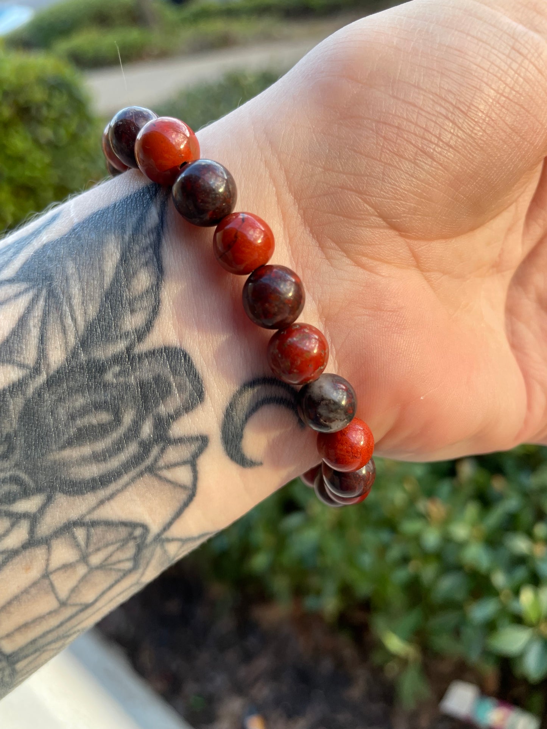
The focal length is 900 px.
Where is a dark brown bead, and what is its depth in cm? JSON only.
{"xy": [273, 297], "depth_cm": 13.7}
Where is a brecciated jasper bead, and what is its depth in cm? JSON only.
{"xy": [165, 149], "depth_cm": 14.0}
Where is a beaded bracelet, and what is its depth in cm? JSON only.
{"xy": [260, 293], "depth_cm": 13.7}
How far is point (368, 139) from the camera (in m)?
0.144
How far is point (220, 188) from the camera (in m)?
0.137
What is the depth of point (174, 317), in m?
0.141
